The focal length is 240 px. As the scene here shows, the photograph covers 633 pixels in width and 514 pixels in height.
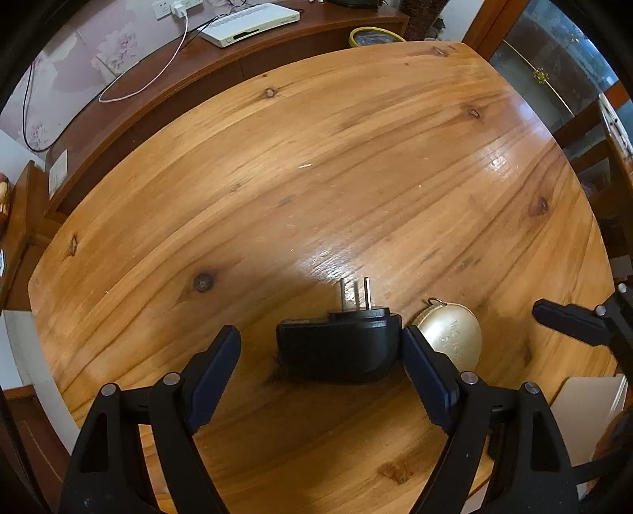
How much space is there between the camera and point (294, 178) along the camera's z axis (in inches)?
5.52

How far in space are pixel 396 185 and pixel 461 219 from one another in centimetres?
5.2

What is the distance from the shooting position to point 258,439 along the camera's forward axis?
0.115 metres

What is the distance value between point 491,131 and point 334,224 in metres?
0.191

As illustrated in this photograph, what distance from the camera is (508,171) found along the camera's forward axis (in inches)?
6.15

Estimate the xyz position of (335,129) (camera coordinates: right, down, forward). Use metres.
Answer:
(0.012, -0.093, 0.148)

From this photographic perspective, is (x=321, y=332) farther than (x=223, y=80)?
No

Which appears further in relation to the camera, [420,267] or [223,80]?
[223,80]

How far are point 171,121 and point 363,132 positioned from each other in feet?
2.625

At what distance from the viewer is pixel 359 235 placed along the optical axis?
0.137m

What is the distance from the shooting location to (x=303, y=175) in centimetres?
14.1

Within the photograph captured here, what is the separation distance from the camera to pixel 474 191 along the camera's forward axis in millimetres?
148

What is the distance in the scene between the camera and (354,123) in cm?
15.0

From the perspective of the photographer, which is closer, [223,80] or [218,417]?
[218,417]

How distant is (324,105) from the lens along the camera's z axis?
15.1 centimetres

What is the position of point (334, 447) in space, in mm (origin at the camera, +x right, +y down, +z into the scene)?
(10, 111, 117)

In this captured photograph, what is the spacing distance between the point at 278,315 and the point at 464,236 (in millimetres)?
129

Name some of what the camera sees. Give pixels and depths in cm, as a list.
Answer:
- wooden tabletop (317, 166): 14.2 cm
- black plug adapter (336, 348): 10.3 cm
